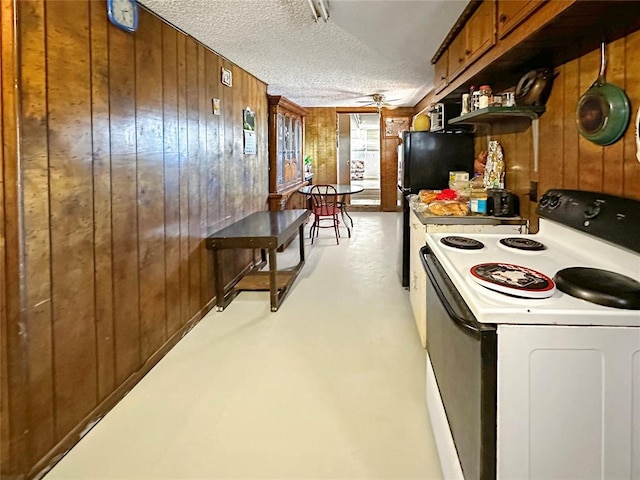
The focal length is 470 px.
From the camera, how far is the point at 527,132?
8.65 ft

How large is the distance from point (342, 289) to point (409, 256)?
702 millimetres

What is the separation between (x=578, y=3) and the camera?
4.58 feet

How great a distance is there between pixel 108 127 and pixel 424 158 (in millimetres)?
2678

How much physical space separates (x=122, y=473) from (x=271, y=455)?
58 centimetres

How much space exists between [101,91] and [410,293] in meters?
2.63

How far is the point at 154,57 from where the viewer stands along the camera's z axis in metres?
2.79

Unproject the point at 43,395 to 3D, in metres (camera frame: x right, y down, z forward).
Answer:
(-1.11, 0.62, 1.86)

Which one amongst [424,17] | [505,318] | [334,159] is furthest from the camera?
[334,159]

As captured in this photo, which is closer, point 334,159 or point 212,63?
point 212,63

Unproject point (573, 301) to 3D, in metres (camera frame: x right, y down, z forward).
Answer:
(0.65, 0.16, 1.20)

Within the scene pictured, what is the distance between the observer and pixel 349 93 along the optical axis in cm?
677

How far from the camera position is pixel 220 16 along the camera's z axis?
291 cm

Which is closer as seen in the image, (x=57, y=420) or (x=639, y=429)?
(x=639, y=429)

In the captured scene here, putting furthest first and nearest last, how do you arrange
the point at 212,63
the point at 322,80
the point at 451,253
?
the point at 322,80 → the point at 212,63 → the point at 451,253

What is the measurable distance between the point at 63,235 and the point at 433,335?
1583 millimetres

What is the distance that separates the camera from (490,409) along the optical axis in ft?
3.75

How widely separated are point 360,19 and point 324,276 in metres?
2.56

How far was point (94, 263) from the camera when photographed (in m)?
2.18

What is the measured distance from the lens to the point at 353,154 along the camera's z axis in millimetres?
16016

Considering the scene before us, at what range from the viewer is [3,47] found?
1631 mm

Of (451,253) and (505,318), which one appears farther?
(451,253)

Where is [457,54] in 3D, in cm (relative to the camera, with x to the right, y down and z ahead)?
(96, -130, 326)
